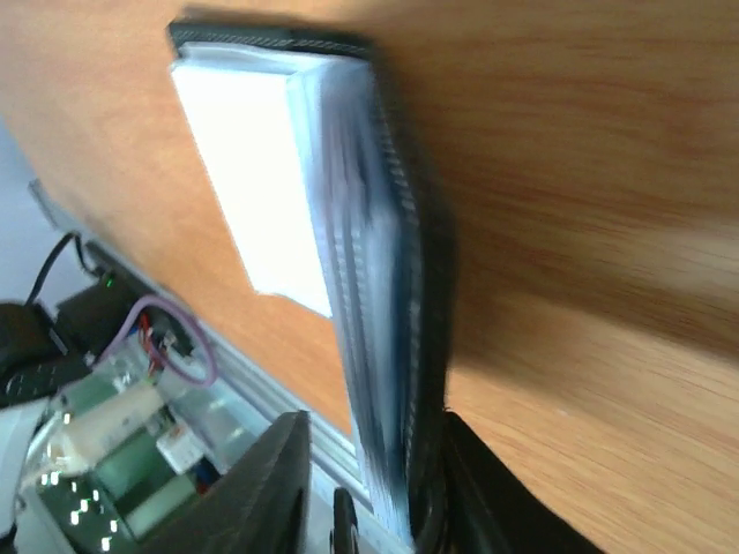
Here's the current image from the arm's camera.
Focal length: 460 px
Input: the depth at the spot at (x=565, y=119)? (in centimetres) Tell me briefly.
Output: Depth: 7.9 cm.
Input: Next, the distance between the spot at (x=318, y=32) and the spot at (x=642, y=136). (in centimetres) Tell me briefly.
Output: About 7.4 cm, straight-line.
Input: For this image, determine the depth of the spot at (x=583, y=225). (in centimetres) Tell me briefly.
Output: Looks like 8.7 cm.
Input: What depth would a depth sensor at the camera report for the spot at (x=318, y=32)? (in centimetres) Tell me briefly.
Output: Roughly 10.7 cm from the viewpoint.
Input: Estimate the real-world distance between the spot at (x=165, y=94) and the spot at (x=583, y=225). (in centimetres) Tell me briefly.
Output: Best guess: 16.9 cm.
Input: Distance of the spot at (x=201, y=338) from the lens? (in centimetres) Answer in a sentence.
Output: The camera is 35.8 cm from the spot at (x=201, y=338).
